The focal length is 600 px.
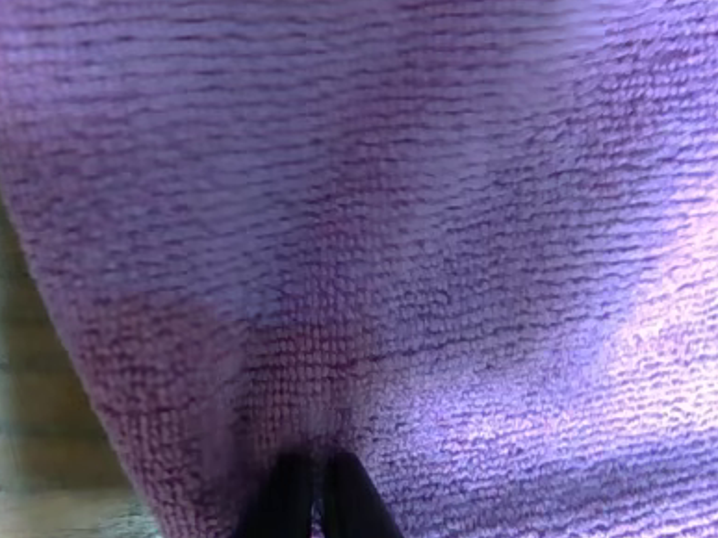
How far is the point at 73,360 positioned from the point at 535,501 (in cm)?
8.3

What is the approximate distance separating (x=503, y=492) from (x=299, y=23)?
8.6 centimetres

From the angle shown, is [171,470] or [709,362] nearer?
[171,470]

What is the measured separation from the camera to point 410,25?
8.5 cm

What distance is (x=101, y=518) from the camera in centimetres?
9.3

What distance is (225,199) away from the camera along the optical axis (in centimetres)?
8.6

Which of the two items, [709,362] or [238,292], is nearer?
[238,292]

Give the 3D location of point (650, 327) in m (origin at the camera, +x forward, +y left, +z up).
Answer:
(0.107, -0.050, -0.010)

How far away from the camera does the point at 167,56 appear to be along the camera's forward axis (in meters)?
0.08

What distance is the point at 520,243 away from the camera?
98mm

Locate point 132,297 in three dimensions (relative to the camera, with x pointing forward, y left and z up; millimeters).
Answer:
(86, 33, -4)

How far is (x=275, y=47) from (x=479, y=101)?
3.1 cm

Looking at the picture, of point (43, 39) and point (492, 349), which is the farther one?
point (492, 349)

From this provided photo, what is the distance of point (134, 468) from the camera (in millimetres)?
91

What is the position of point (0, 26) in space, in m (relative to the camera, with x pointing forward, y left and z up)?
(0.072, 0.045, 0.030)

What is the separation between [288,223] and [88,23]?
38 mm

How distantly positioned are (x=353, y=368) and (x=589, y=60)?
59mm

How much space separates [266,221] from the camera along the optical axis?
0.09m

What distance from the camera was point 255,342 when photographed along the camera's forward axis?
0.09m

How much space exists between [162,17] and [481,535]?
100 millimetres

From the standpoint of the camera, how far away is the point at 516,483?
110 mm
